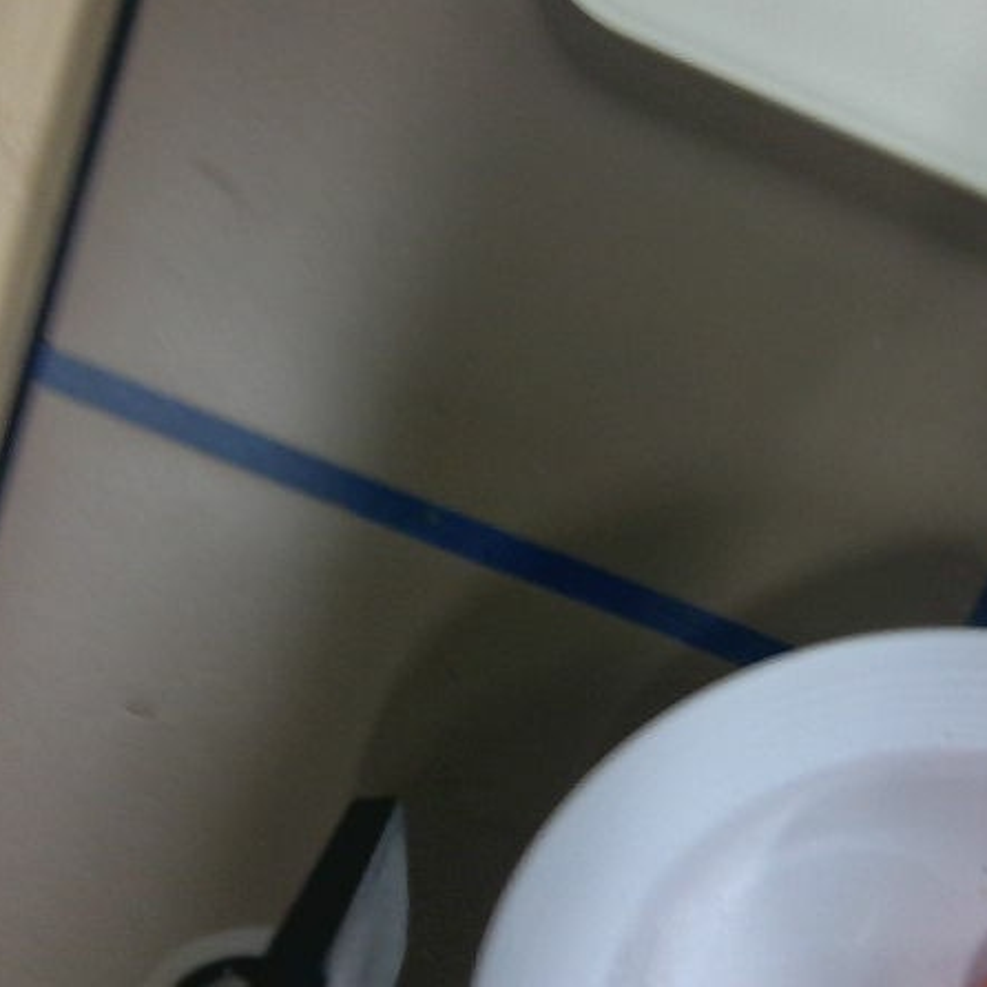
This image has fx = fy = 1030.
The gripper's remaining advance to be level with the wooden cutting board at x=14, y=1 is eleven centimetres.
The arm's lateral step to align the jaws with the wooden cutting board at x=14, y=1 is sixteen centimetres left.
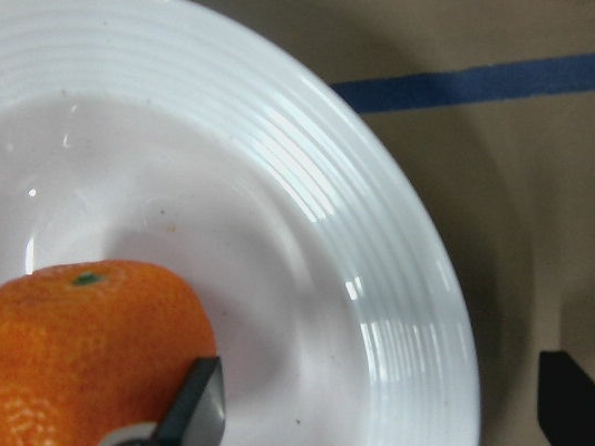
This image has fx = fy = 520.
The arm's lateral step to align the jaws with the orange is seven centimetres left.
